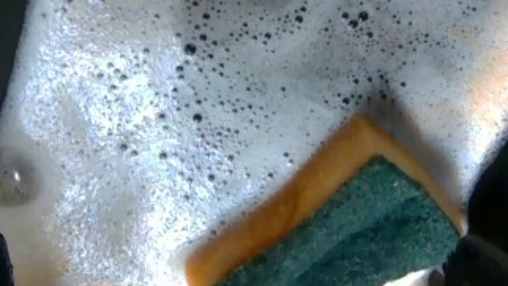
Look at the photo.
Operator: What up/down adjustment of the end effector, in its own frame, centers it on the rectangular tray at (242, 3), in centimetres?
Robot: Nudge it 1.9 cm up.
Operator: What is the depth value of the rectangular tray at (242, 3), in centimetres?
Robot: About 17.3 cm from the camera.
Operator: What is the depth value of the green-yellow sponge at (339, 256), in centimetres?
Robot: I'd estimate 17.6 cm.
Operator: What is the lateral distance, with direction, from the gripper tips to the green-yellow sponge at (339, 256), in centimetres?
Robot: 3.9 cm right, more or less.
